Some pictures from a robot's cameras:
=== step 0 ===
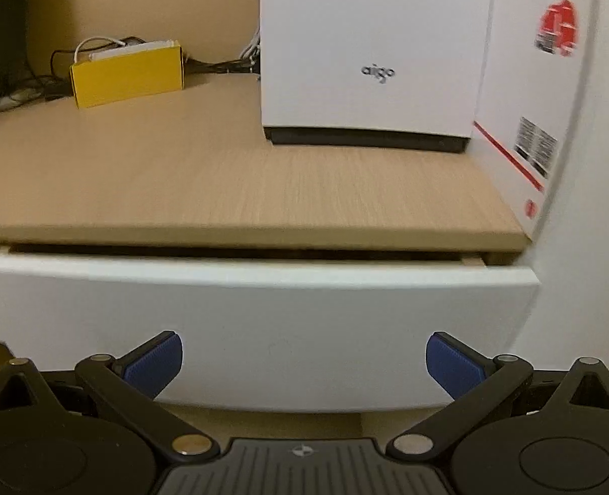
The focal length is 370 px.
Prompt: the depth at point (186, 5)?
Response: 59.2 cm

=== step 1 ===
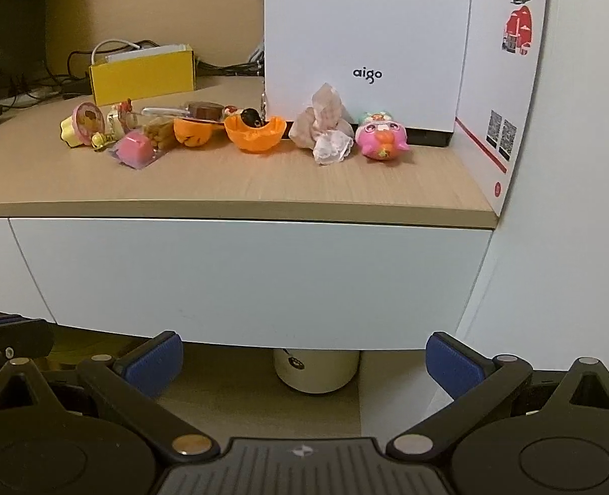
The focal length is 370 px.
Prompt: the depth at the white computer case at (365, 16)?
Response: 31.2 cm

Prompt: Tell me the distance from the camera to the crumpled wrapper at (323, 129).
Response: 33.3 cm

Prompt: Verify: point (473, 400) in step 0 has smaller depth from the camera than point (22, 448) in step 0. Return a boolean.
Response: false

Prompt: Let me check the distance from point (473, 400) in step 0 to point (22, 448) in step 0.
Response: 8.9 cm

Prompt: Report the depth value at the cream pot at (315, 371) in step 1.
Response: 84.6 cm

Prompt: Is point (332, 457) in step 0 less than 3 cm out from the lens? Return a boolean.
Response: false

